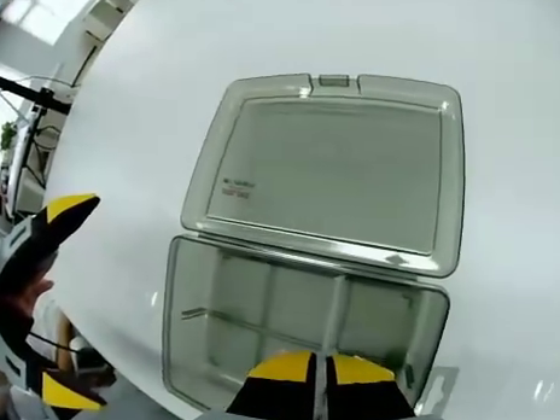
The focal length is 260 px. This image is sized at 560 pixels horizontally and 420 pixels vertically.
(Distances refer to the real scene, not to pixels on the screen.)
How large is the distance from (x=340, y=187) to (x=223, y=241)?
75mm

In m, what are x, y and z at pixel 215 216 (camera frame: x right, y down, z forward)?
(-0.041, 0.004, 0.161)

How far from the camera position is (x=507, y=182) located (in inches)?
4.76

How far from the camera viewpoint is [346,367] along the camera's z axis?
0.272 ft

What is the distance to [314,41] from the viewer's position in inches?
7.86

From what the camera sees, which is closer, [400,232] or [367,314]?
[400,232]

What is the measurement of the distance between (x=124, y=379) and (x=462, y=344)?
361 mm

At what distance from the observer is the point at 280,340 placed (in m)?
0.160

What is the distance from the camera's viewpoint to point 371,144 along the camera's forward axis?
0.138 meters

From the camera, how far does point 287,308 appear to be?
0.163 meters

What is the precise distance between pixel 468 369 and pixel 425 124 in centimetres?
16.2

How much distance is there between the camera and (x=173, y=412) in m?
0.191

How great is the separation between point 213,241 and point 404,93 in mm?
148

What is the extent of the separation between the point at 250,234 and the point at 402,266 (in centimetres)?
8.5

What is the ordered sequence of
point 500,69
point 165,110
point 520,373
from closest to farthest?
point 520,373, point 500,69, point 165,110

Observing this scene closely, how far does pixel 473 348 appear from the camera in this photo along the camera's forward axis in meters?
0.110

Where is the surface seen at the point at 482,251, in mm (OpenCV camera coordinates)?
(125, 23, 122)

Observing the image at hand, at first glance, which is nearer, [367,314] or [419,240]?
[419,240]

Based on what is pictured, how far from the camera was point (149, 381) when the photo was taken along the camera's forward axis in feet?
0.684

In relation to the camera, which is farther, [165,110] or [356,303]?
[165,110]

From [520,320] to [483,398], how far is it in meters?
0.063

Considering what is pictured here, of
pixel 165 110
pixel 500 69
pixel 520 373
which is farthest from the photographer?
pixel 165 110

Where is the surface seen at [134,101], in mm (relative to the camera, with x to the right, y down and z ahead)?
(-210, -156, 298)
